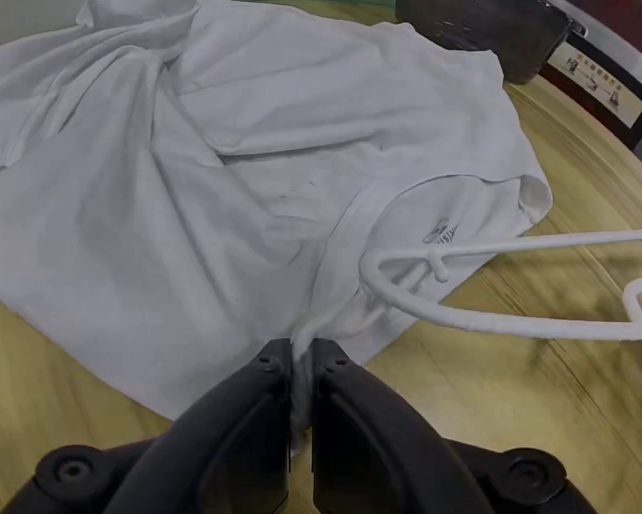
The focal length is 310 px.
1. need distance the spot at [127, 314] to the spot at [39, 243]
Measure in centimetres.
It's about 6.0 centimeters.
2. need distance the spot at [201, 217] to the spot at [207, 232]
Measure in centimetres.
It's about 0.9 centimeters.
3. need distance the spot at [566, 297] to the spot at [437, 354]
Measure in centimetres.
It's about 11.4 centimeters.
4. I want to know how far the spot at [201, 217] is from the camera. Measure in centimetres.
Depth: 14.4 centimeters.
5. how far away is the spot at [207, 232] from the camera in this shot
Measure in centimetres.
Estimated at 14.2 centimeters.
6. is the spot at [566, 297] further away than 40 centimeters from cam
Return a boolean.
false
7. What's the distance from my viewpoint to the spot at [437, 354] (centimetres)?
Somewhere near 14.4 centimeters.
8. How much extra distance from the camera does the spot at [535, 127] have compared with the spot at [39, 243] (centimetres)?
21.1 centimeters farther.
